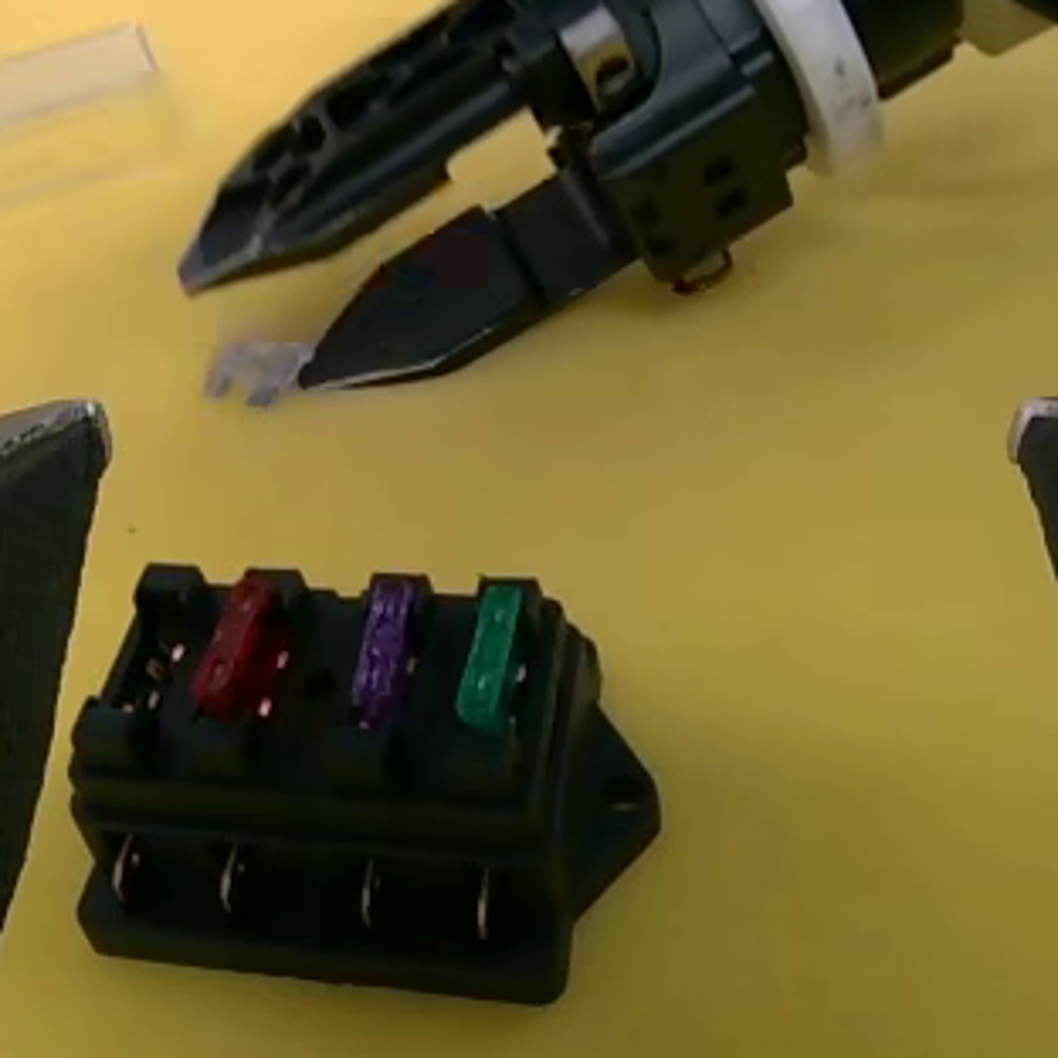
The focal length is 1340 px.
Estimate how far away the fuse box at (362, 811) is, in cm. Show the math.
Physical size ≈ 5.0 cm
Edge pixels: (345, 981), (386, 576)
Apparent size = √((386 - 345)² + (981 - 576)²) = 407 px
Distance = focal length · physical size / apparent size = 1340 · 5.0 / 407 = 16.5 cm
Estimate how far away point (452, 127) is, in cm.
23.2
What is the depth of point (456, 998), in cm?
16.3
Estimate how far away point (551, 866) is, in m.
0.16
